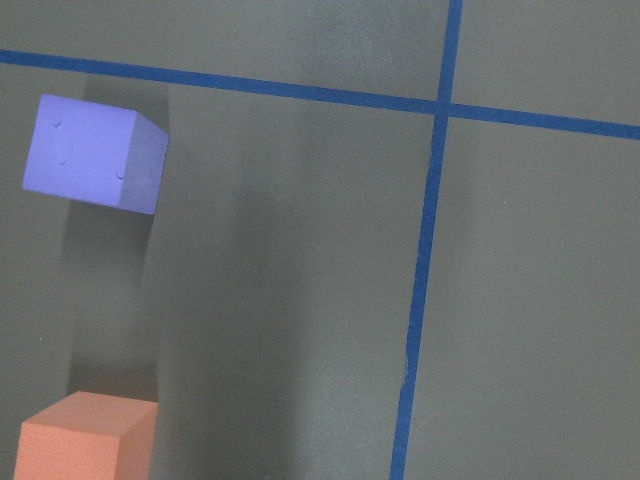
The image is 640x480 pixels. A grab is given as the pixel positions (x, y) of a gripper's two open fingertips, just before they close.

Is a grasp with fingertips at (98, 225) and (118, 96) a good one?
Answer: Yes

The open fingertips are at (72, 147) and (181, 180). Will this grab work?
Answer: No

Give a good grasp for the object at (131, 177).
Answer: [[69, 217], [133, 102]]

